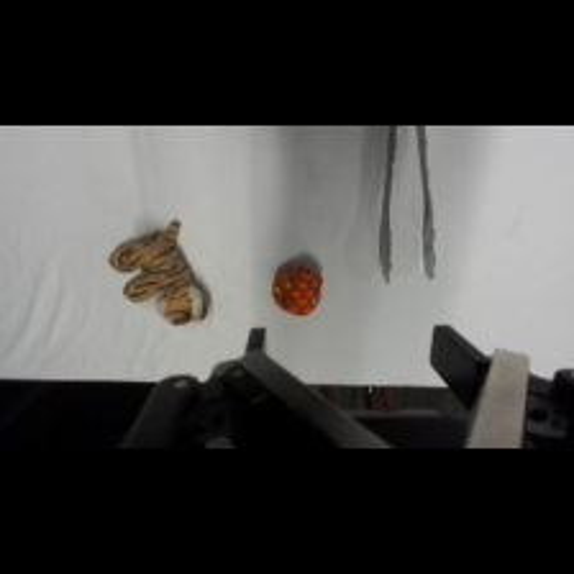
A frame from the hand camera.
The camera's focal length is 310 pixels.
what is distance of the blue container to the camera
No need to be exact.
There isn't a blue container in this view.
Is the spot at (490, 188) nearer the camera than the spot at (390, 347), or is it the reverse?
The spot at (490, 188) is nearer the lens.
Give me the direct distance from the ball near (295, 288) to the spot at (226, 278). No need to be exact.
109 mm or so.
